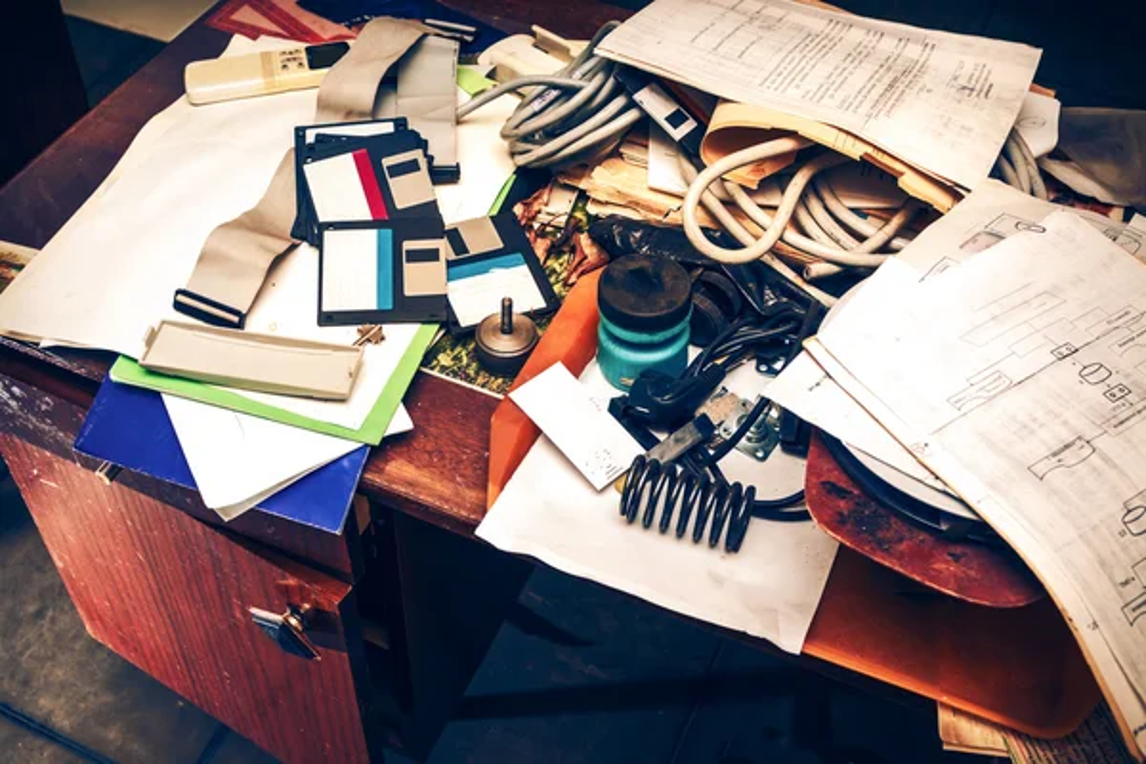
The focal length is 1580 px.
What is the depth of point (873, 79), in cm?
120.0
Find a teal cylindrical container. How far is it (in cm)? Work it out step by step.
Location: (642, 318)
Endpoints: (627, 388), (650, 258)
Size in pixels = sqrt((650 - 627)**2 + (388 - 258)**2) = 132 px
Physical size ~ 9.1 cm
Depth = focal length * physical size / size in pixels = 1580 * 9.1 / 132 = 108.9 cm
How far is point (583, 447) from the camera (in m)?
1.074
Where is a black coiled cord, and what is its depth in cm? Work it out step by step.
Location: (696, 503)
Endpoints: (623, 489), (805, 518)
Size in pixels = sqrt((805 - 623)**2 + (518 - 489)**2) = 184 px
Physical size ~ 12.1 cm
Depth = focal length * physical size / size in pixels = 1580 * 12.1 / 184 = 103.9 cm
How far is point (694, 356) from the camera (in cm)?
115.0
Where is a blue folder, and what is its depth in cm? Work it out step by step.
Location: (161, 455)
Endpoints: (84, 421), (348, 505)
Size in pixels = sqrt((348 - 84)**2 + (505 - 421)**2) = 277 px
Physical size ~ 19.1 cm
Depth = focal length * physical size / size in pixels = 1580 * 19.1 / 277 = 108.9 cm
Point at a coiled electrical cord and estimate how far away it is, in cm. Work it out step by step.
Location: (791, 218)
Endpoints: (688, 191), (902, 247)
Size in pixels = sqrt((902 - 688)**2 + (247 - 191)**2) = 221 px
Physical size ~ 16.2 cm
Depth = focal length * physical size / size in pixels = 1580 * 16.2 / 221 = 115.8 cm
